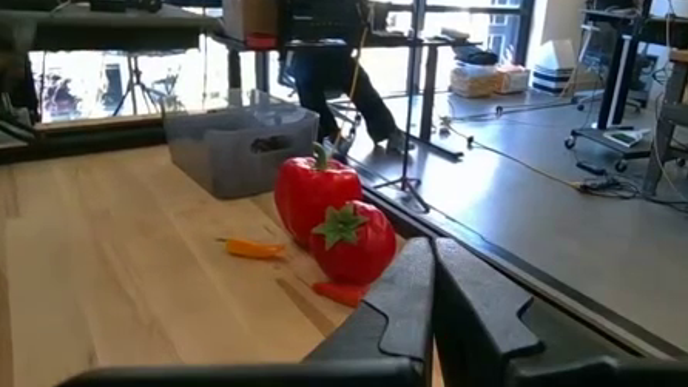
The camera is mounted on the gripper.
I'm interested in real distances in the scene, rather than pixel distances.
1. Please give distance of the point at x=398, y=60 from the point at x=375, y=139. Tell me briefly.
Approximately 82 cm.
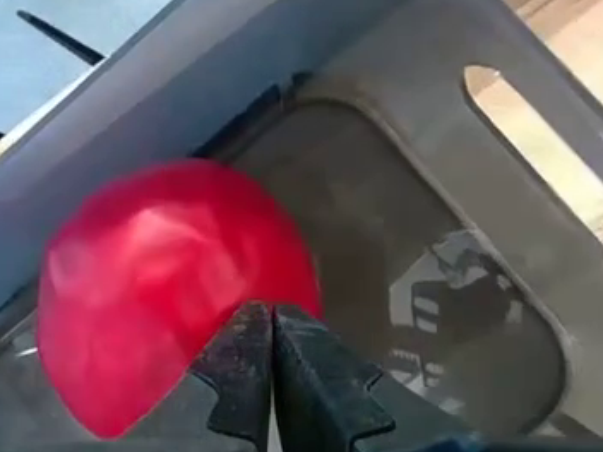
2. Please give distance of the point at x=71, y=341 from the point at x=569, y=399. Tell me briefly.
Approximately 14 cm.
